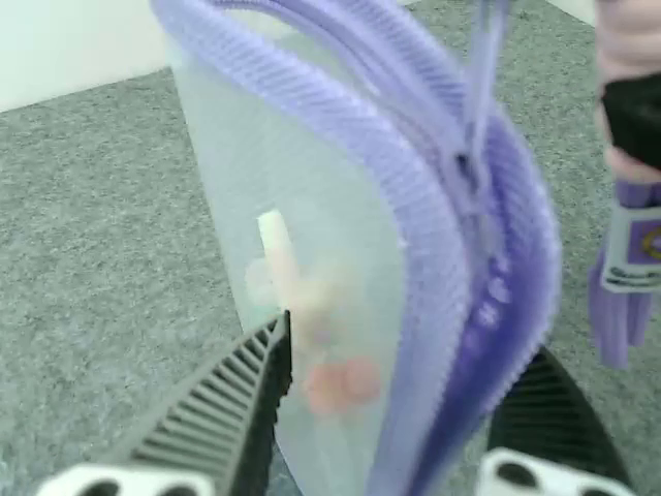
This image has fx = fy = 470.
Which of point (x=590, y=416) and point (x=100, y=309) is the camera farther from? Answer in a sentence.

Of point (x=590, y=416) and point (x=100, y=309), the one sitting further away is point (x=100, y=309).

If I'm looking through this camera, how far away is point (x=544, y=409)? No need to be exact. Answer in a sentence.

The distance between the lens and point (x=544, y=409) is 9 cm.

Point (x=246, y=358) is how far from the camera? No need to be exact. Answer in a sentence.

From the lens, point (x=246, y=358) is about 11 cm away.

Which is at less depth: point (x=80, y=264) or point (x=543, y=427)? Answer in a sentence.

Between point (x=80, y=264) and point (x=543, y=427), the one closer to the camera is point (x=543, y=427).

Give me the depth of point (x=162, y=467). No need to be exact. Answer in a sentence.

The camera's distance to point (x=162, y=467) comes out to 8 cm.

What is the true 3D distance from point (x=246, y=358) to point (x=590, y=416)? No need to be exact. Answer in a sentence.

Measured in 3D, the distance from point (x=246, y=358) to point (x=590, y=416) is 7 cm.

